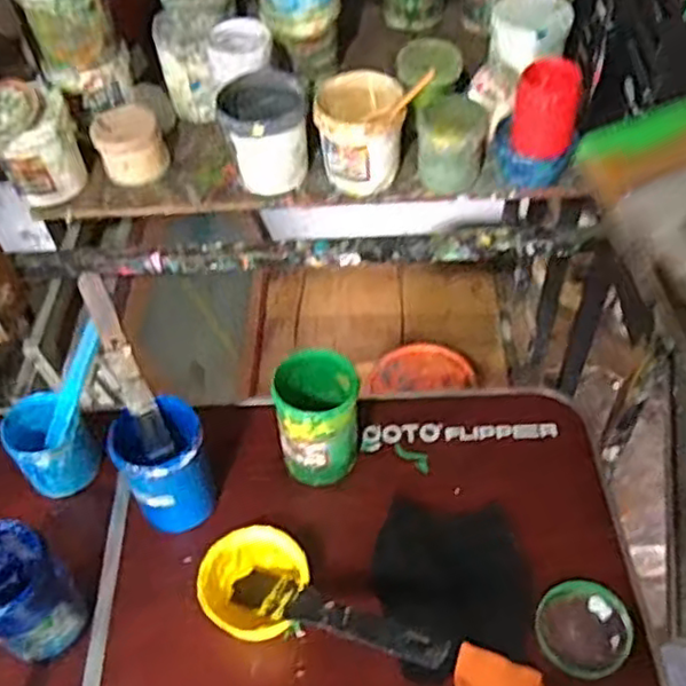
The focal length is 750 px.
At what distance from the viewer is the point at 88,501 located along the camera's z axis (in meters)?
0.899

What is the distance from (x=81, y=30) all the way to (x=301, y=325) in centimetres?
82.7

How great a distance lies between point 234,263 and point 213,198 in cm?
11.5

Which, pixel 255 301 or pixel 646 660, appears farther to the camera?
pixel 255 301

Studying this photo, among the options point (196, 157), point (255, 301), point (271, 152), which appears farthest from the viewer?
point (255, 301)

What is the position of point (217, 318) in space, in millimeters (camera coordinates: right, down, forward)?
(-257, -48, 1533)

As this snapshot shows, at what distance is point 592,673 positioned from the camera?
754 millimetres

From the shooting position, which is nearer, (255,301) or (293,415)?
(293,415)

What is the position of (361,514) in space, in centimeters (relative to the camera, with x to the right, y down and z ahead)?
(2.2, 20.8, 90.0)

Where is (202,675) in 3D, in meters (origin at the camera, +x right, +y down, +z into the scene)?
(-0.147, 0.346, 0.769)

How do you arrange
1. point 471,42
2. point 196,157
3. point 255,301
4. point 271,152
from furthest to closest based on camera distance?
point 255,301 → point 471,42 → point 196,157 → point 271,152

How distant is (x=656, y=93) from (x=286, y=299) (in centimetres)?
104.1

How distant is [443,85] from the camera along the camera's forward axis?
109.9 cm

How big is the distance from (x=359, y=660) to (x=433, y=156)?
2.135 ft

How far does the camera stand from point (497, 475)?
3.033ft

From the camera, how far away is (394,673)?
746 mm

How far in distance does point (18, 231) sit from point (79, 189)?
977 millimetres

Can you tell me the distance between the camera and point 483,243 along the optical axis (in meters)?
1.030

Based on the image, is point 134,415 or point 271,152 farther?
point 271,152

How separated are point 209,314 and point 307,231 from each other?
39.7 centimetres

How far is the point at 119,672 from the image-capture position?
77.6cm

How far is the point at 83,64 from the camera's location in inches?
42.74

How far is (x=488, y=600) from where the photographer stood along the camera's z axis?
81.4cm
